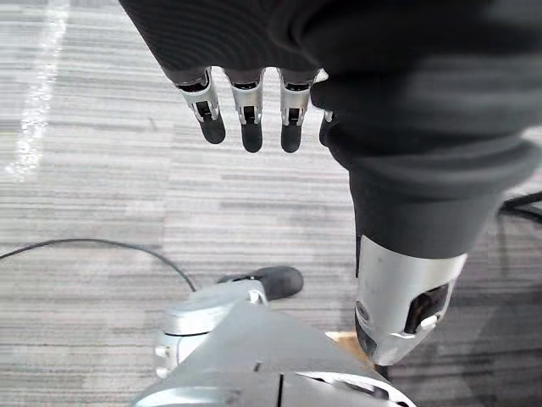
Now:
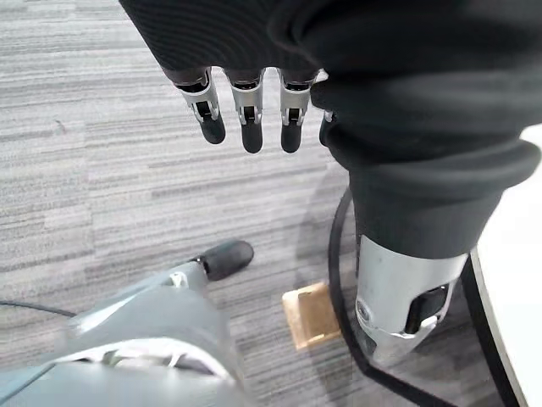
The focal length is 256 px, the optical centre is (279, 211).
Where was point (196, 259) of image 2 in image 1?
[251, 276]
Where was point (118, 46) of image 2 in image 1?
hidden
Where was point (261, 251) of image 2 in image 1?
[309, 282]
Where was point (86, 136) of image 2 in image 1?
[173, 137]
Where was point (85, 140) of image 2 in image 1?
[172, 141]
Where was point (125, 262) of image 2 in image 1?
[186, 263]
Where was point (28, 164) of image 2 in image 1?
[120, 155]
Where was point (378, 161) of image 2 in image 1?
on the gripper
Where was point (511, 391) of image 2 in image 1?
out of view
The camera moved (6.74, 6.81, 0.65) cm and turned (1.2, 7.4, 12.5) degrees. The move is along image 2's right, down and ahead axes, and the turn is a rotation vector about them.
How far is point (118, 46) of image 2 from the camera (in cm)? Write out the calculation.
In image 1: hidden, so can't triangulate
Depth by eye ≈ 62.5 cm
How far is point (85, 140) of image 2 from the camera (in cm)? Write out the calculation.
In image 1: (172, 141)
Lens distortion: small
Corrected for the turn = (172, 141) rotated by (-1.2, -7.4, -12.5) degrees = (118, 172)
Disparity in x = 118 - 85 = 33 px
Pixels from centre = 118 - 279 = -161 px
Depth = (focal length * move right - pixels from centre * move ahead) / disparity = (256 * 6.74 - (-161) * 0.65) / 33 = (1725.44 - (-104.65)) / 33 = 1830.09 / 33 = 55.5 cm
